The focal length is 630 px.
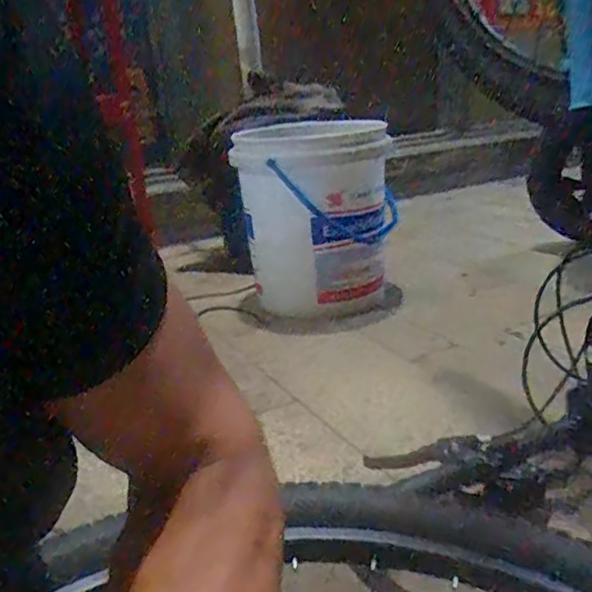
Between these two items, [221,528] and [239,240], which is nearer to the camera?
[221,528]

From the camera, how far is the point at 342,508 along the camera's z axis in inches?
18.09

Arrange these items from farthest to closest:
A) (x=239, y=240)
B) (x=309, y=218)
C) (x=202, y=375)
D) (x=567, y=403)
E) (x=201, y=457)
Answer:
(x=239, y=240)
(x=309, y=218)
(x=567, y=403)
(x=202, y=375)
(x=201, y=457)

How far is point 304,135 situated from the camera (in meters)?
1.18

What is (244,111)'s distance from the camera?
135.4cm

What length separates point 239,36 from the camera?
135.8 cm

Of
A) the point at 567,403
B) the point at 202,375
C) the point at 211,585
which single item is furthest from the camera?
the point at 567,403

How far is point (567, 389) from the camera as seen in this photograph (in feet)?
2.56

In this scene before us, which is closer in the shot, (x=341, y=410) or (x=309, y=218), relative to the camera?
(x=341, y=410)

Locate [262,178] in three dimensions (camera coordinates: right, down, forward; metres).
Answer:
(-0.058, -0.207, 1.111)

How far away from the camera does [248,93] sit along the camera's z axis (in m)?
1.36

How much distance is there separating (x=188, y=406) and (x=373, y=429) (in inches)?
21.11

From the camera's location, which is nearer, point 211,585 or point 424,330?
point 211,585

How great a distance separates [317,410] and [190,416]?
0.58 meters

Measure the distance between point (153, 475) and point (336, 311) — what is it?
0.86 m

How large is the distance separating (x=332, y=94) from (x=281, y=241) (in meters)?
0.51

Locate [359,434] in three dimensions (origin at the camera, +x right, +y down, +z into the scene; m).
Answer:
(0.081, 0.177, 0.805)

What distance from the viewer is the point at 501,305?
1116mm

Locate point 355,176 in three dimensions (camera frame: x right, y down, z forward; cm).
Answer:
(10.2, -20.4, 108.3)

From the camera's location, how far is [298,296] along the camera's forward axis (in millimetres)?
1172

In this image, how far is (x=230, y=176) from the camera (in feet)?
3.85

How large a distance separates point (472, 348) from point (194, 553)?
2.717 feet
